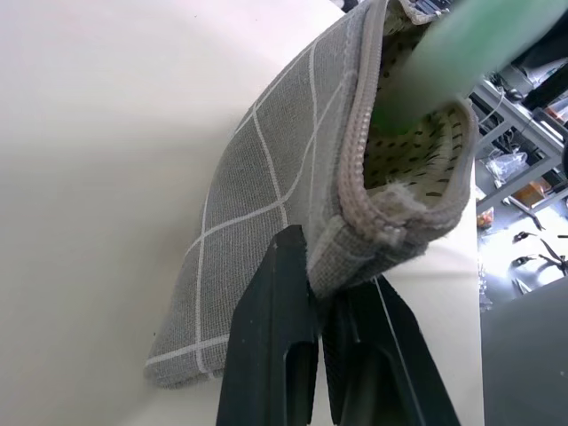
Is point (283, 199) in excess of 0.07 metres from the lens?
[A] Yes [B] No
[A] Yes
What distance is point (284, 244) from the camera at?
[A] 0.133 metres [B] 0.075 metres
[B] 0.075 metres
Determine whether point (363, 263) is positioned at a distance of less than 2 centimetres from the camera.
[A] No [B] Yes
[A] No
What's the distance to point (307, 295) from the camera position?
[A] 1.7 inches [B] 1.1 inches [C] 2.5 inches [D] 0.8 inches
[C] 2.5 inches
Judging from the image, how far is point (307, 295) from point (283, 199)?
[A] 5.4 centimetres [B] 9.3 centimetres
[A] 5.4 centimetres
